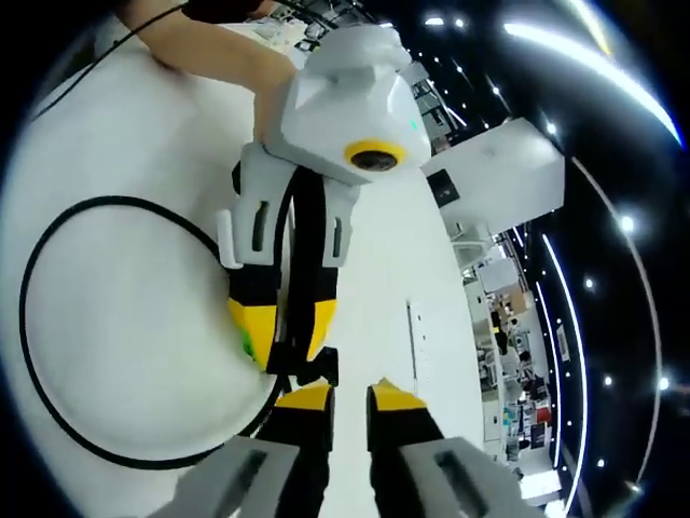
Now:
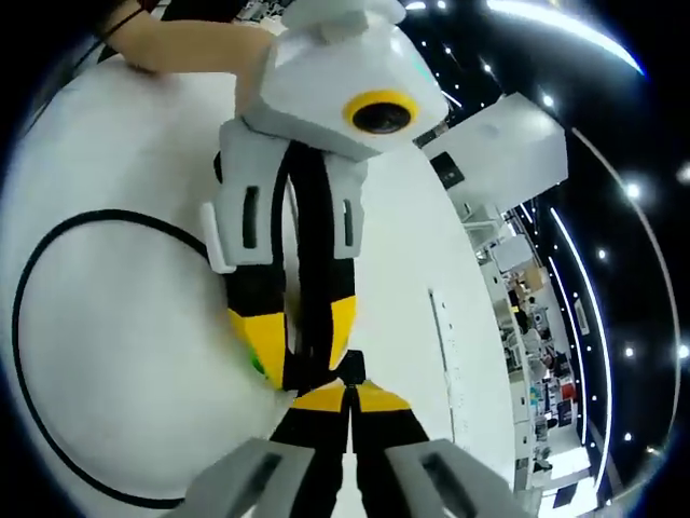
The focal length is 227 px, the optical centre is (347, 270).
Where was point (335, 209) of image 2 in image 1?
[327, 225]
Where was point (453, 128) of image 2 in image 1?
[454, 147]
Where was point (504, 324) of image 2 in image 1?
[483, 344]
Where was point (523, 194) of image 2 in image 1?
[516, 218]
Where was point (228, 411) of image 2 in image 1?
[218, 387]
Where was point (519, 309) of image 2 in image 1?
[499, 330]
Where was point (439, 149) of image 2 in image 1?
[437, 166]
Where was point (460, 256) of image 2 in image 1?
[444, 273]
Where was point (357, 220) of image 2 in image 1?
[345, 236]
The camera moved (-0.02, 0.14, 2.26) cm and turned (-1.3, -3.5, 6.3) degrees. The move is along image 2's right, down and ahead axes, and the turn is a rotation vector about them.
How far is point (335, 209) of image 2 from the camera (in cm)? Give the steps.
Same point in image 1: (327, 225)
Lens distortion: small
Corrected for the turn = (327, 225) rotated by (1.3, 3.5, -6.3) degrees = (336, 222)
Disparity in y = 222 - 209 = 13 px
Pixels from centre = 222 - 270 = -48 px
Depth = (focal length * move down - pixels from centre * move ahead) / disparity = (227 * 0.14 - (-48) * 2.26) / 13 = (31.78 - (-108.48)) / 13 = 140.26 / 13 = 10.8 cm
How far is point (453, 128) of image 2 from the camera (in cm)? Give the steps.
Same point in image 1: (454, 147)
Lens distortion: too large to triangulate
Depth ≈ 216.7 cm
